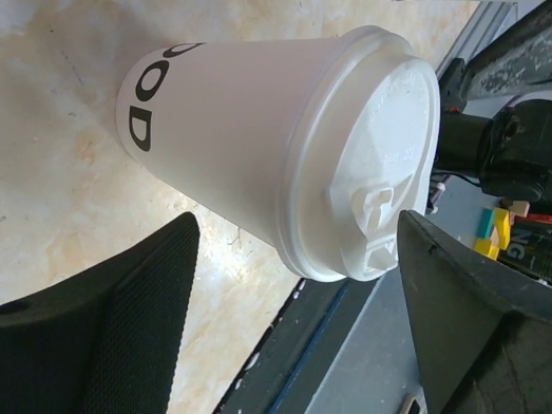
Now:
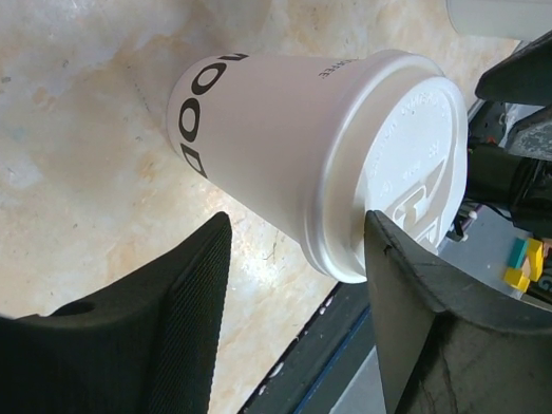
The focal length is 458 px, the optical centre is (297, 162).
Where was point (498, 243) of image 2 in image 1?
[467, 214]
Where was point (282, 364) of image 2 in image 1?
[258, 355]
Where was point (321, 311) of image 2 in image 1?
[295, 295]
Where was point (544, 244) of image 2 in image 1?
[510, 212]
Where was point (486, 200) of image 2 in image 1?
[455, 169]
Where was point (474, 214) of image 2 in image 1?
[442, 186]
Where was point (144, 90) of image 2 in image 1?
[72, 58]
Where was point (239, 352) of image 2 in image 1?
[209, 346]
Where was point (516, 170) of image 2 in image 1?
[482, 135]
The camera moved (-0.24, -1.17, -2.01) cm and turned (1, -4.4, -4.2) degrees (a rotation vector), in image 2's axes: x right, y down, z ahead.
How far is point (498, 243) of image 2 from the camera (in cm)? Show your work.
In image 1: (467, 214)
Lens distortion: small
With the camera's turn undone = (467, 214) rotated by (-1, 4.4, 4.2) degrees = (504, 238)
Parallax in x = 504 − 498 = 6 px, too small to triangulate
Estimated depth ≈ 69.5 cm
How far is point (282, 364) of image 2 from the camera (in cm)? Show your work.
In image 1: (258, 355)
Lens distortion: small
With the camera's turn undone = (258, 355) rotated by (-1, 4.4, 4.2) degrees = (279, 361)
Parallax in x = 279 − 282 = -3 px, too small to triangulate
Estimated depth ≈ 35.7 cm
